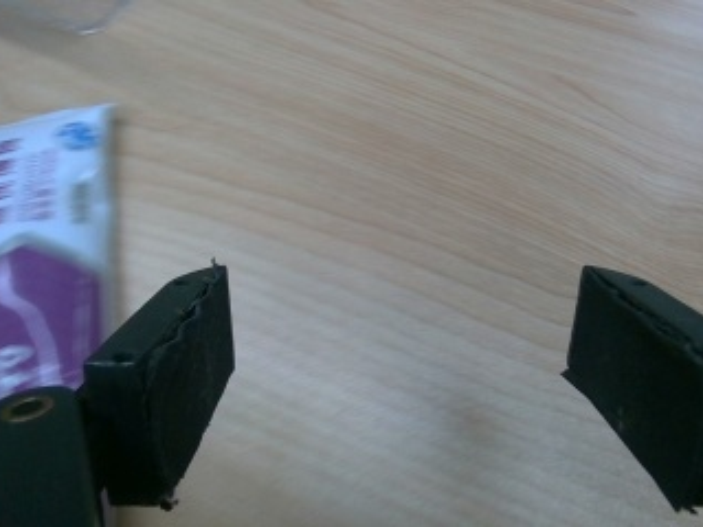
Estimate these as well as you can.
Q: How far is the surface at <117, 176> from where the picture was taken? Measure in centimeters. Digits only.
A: 16.9
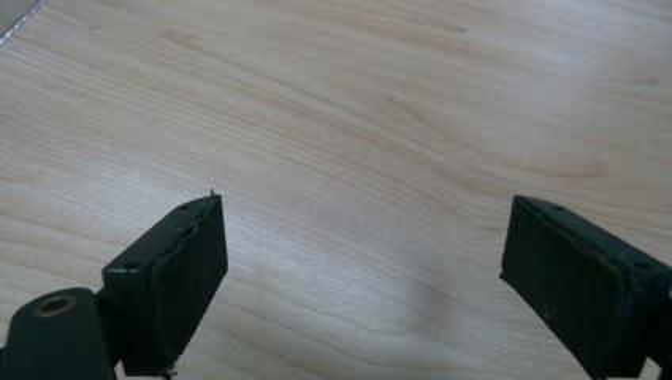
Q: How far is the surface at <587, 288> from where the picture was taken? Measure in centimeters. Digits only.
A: 6.8
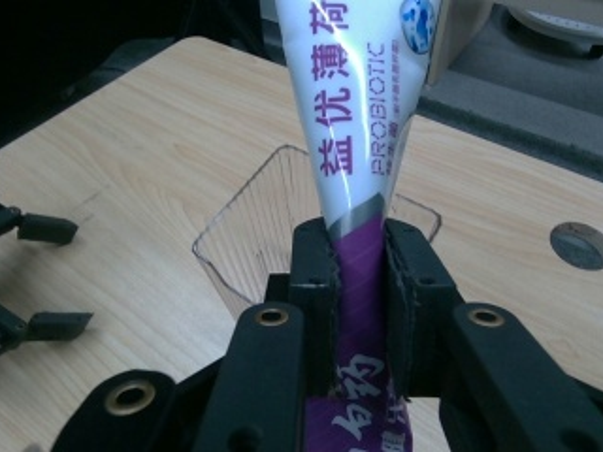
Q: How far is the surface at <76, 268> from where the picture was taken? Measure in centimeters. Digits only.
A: 35.2
